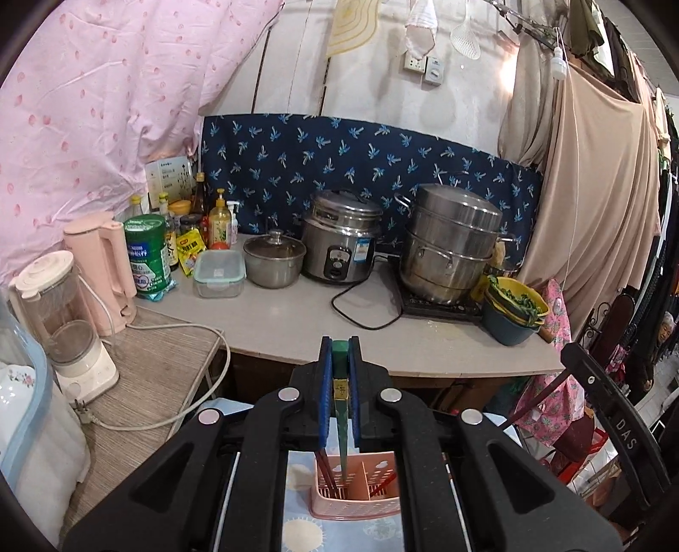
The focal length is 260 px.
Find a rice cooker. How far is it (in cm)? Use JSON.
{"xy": [340, 232], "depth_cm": 73.4}
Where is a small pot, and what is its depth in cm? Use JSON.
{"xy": [274, 257], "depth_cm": 70.3}
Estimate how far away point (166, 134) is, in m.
0.643
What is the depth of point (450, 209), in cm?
61.8
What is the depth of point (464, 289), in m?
0.717
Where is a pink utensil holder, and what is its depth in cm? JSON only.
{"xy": [366, 470], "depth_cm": 28.4}
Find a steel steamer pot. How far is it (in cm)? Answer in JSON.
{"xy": [451, 229], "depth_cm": 63.3}
